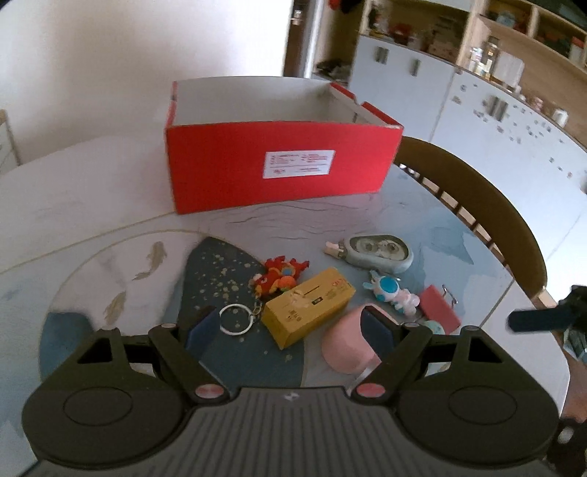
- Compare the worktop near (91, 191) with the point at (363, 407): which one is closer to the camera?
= point at (363, 407)
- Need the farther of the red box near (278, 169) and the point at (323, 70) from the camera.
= point at (323, 70)
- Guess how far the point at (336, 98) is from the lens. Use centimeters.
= 42.7
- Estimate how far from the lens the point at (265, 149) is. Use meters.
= 0.268
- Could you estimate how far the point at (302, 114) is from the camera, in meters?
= 0.466
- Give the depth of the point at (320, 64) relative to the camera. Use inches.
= 99.6
